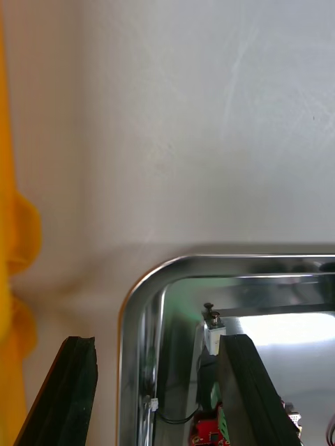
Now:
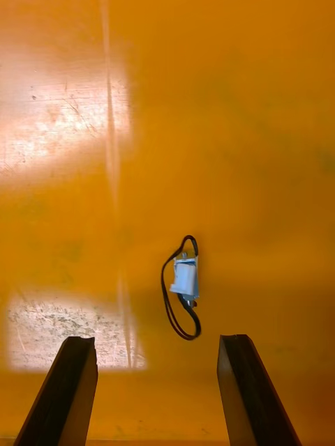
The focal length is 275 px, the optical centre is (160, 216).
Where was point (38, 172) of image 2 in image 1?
out of view
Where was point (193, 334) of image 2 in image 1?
out of view
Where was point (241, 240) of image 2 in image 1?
out of view
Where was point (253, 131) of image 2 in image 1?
out of view
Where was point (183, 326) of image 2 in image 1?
out of view
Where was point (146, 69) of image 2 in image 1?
out of view
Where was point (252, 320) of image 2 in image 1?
out of view
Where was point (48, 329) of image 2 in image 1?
out of view
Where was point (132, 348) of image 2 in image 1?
out of view
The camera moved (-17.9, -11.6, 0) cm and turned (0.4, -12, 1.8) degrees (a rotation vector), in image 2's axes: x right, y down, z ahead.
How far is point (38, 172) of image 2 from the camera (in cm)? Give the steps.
Match in image 1: out of view, so can't triangulate
Depth by eye ~ 12.7 cm
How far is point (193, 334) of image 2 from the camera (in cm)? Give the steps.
Match in image 1: out of view, so can't triangulate
Depth by eye ~ 14.7 cm
